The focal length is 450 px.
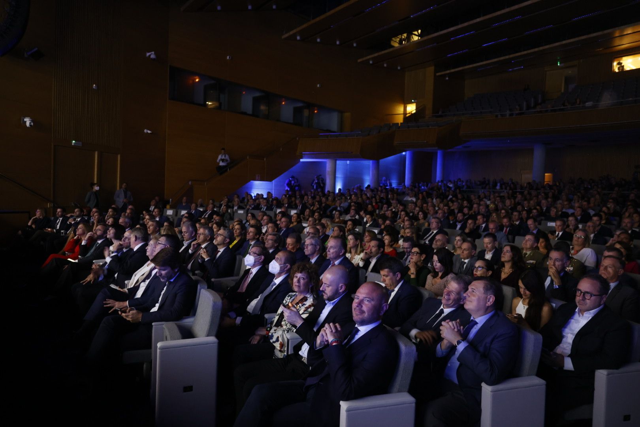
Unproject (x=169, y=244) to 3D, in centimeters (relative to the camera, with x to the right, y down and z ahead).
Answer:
(-112, 23, 338)

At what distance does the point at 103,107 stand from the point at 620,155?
15.0 m

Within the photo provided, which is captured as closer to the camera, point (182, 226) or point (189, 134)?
point (182, 226)

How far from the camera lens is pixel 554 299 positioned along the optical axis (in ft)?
8.90

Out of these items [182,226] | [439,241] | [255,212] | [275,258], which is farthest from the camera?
[255,212]

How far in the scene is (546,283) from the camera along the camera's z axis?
3303mm

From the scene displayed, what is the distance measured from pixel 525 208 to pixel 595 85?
334 inches

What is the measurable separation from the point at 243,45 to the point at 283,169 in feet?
12.6

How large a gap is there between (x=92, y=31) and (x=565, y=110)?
1157 centimetres

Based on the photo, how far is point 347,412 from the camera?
1700 mm

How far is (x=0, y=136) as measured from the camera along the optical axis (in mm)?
8578

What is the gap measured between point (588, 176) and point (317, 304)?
50.9 feet

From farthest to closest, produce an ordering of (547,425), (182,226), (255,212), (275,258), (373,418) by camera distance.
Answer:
(255,212) > (182,226) > (275,258) > (547,425) > (373,418)

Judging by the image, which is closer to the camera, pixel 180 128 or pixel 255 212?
pixel 255 212

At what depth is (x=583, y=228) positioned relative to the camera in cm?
523

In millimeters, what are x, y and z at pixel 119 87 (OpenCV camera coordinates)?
(-4651, -2919, 10539)

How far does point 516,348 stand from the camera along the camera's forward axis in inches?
76.1

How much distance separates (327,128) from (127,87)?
7.45 meters

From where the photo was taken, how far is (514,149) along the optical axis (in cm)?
1673

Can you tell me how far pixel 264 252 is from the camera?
138 inches

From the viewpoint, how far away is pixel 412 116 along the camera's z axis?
672 inches

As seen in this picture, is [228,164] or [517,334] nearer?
[517,334]

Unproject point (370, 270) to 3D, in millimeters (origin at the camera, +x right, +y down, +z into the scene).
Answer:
(426, 479, 3809)
